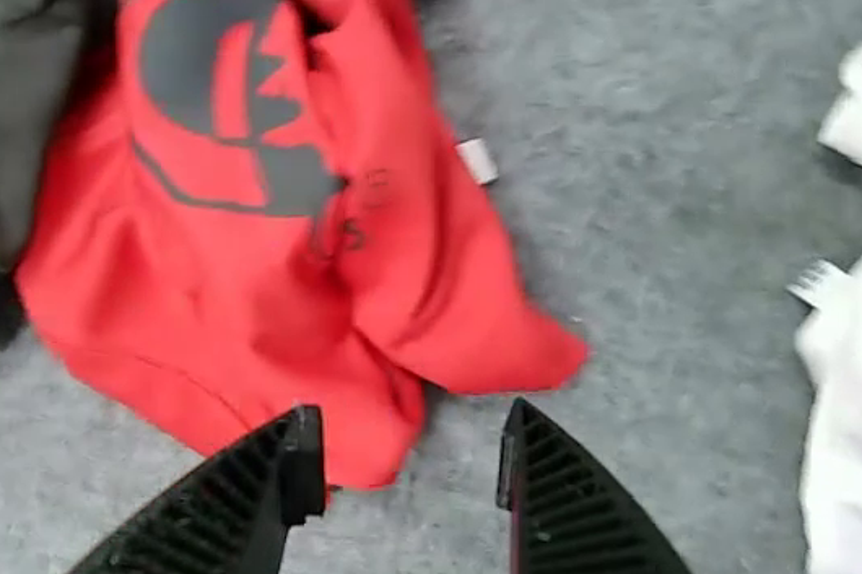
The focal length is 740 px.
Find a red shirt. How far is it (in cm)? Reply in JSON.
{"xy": [269, 234], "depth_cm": 19.7}
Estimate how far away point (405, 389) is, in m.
0.232
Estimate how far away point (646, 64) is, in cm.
23.1
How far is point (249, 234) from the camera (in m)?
0.198
